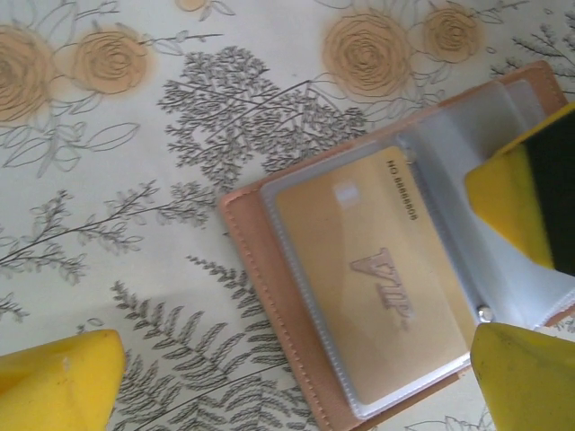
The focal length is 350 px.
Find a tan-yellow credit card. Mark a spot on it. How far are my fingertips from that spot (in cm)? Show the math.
Where the fingertips would meet: pixel (297, 344), depth ≈ 9.4 cm
Tan-yellow credit card: pixel (364, 238), depth ≈ 13.8 cm
Ahead = object depth − fingertip depth = 13.8 − 9.4 = 4.4 cm
Right of the fingertips ≈ 2.7 cm
Down from the fingertips ≈ -2.6 cm
Total distance = √(ahead² + right² + down²) = √(4.4² + 2.7² + (-2.6)²) = 5.8 cm
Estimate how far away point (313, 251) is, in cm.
13.6
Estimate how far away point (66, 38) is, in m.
0.137
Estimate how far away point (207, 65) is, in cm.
14.3
